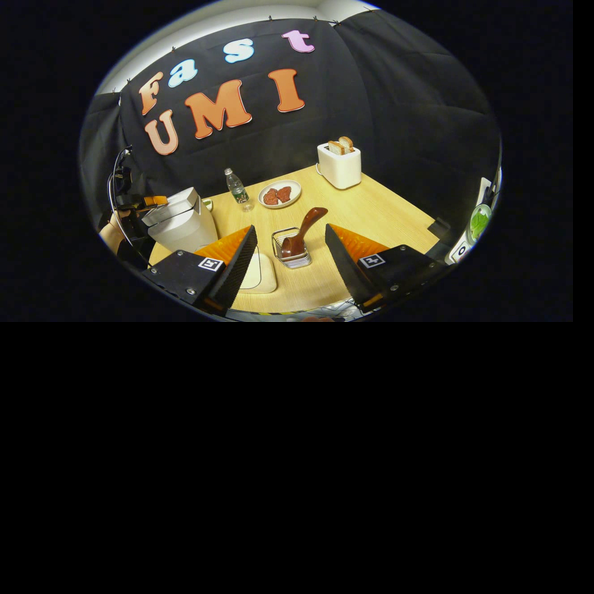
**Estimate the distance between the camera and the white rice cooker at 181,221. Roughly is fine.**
287 mm

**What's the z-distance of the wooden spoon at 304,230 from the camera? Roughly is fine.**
261 mm

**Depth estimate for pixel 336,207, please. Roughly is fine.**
459 mm

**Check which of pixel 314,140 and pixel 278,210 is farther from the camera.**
pixel 314,140

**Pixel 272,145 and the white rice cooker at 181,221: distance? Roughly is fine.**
657 mm

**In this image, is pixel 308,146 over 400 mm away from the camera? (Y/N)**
Y

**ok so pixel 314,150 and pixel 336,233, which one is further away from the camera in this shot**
pixel 314,150

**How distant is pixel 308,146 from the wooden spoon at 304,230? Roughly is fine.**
681 mm

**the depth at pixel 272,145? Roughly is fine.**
829 mm

